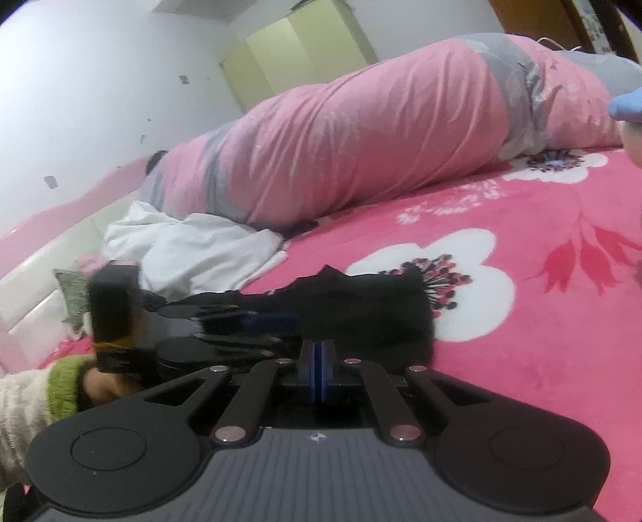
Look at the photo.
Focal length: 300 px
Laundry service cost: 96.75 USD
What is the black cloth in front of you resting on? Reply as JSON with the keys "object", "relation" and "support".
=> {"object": "black cloth", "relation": "on", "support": "bed"}
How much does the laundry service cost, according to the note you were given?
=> The laundry service costs 96.75 USD.
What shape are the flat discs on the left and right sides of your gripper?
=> Round, like circles
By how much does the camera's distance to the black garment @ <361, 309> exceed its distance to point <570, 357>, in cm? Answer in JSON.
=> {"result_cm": 15.4}
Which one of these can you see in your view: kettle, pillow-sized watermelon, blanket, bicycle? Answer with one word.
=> Blanket
